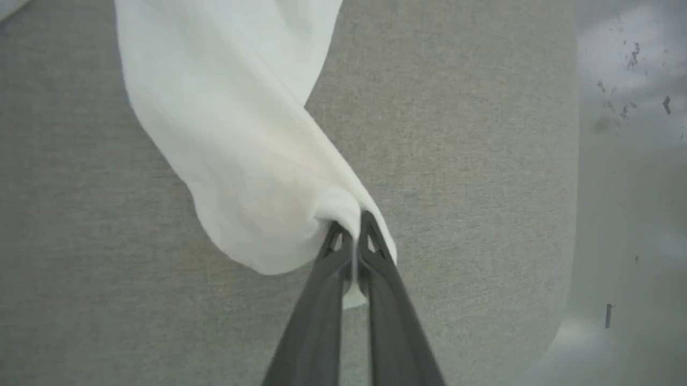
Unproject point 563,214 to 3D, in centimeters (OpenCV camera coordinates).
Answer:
(17.5, 1.8, 20.7)

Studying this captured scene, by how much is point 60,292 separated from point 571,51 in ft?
1.162

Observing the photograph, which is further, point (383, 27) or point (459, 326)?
point (459, 326)

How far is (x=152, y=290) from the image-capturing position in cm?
11.3

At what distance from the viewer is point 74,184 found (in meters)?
0.106

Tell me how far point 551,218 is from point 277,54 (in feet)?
0.737

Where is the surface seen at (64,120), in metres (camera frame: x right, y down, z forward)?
(-0.116, -0.029, 0.104)

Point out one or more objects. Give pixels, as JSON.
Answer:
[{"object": "grey floor", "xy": [628, 160]}]

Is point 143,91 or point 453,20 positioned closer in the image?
point 143,91

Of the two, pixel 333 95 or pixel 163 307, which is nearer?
pixel 163 307

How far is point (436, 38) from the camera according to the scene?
16.1cm

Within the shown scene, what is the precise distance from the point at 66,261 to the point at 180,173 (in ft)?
0.187

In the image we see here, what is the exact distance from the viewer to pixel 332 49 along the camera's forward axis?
13.9 cm

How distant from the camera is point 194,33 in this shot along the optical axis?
0.111 m

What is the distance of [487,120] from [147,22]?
19.4cm

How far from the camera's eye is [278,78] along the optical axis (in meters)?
0.129

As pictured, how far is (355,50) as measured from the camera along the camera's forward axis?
0.143 meters

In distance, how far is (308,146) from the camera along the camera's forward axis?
0.410ft
